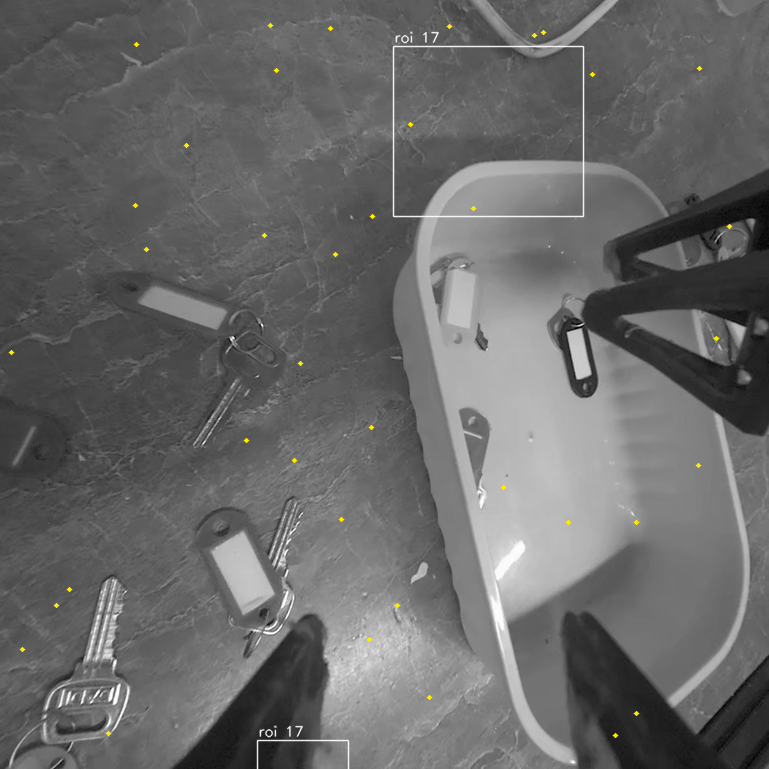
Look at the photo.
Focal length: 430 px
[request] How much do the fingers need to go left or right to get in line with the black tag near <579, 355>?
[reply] right: 0.087 m
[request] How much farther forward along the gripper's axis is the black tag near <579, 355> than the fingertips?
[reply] 0.192 m
